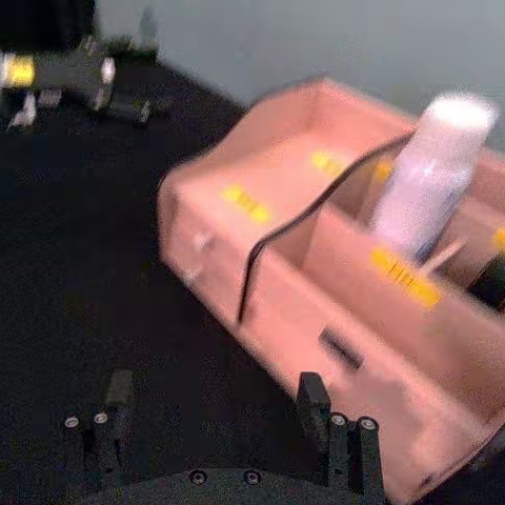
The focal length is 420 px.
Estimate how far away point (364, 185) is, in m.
0.32
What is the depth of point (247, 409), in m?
0.30
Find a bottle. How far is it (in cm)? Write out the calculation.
Position in the image: (429, 179)
Edge pixels: (401, 152), (465, 188)
Size in the image = √((465 - 401)² + (188 - 152)²) = 73 px
True size ≈ 4.2 cm
Distance from the camera = focal length · true size / size in the image = 420 · 4.2 / 73 = 24.2 cm
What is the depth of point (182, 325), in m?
0.35
